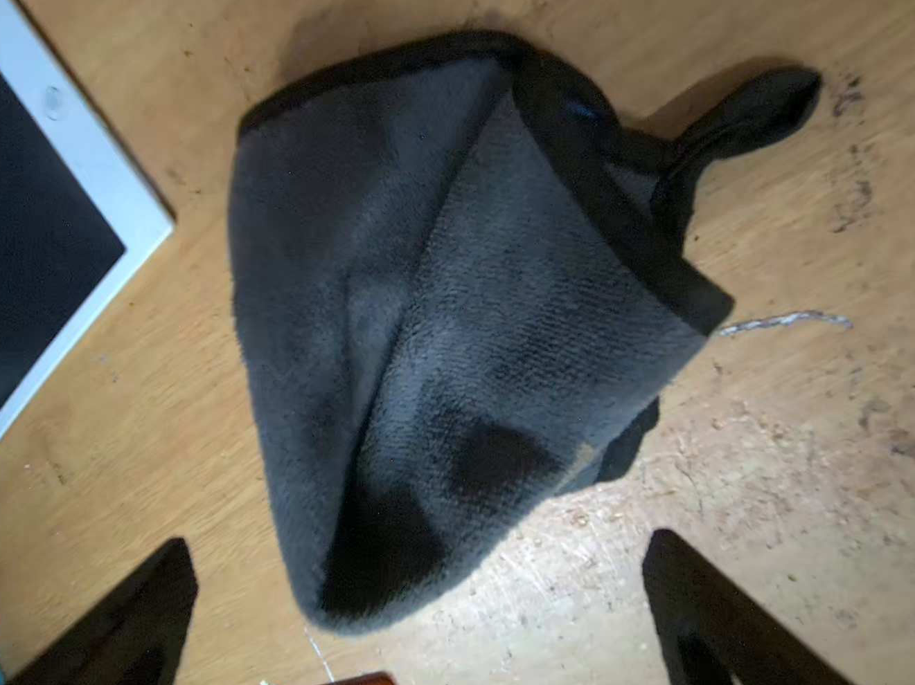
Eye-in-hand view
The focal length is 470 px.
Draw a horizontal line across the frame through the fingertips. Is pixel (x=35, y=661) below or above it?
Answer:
below
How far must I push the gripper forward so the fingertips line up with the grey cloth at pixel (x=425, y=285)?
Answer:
6.7 cm
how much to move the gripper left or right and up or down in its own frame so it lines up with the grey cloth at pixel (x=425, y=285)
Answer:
right 0.7 cm, up 2.7 cm
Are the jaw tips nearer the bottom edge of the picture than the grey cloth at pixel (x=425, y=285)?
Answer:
yes
